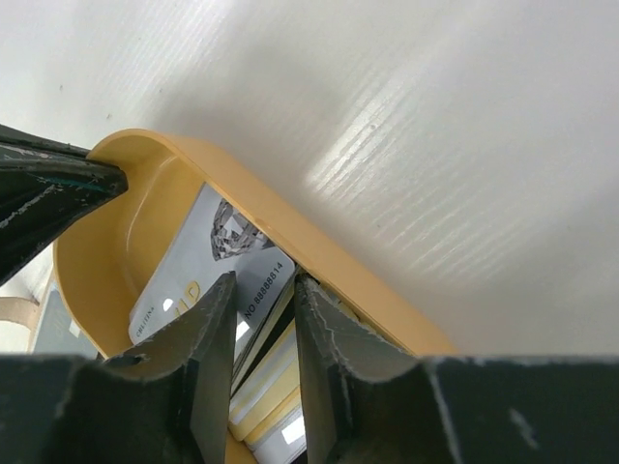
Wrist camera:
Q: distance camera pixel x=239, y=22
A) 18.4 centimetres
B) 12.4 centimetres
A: A) 18.4 centimetres
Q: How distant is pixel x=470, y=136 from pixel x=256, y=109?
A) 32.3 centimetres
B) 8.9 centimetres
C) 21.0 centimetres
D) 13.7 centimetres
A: B) 8.9 centimetres
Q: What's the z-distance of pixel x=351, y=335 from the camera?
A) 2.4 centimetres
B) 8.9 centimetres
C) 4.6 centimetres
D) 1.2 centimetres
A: B) 8.9 centimetres
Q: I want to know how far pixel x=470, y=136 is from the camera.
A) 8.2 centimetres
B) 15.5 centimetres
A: B) 15.5 centimetres
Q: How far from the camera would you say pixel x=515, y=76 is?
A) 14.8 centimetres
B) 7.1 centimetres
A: A) 14.8 centimetres
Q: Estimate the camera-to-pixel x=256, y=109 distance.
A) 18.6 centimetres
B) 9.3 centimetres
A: A) 18.6 centimetres
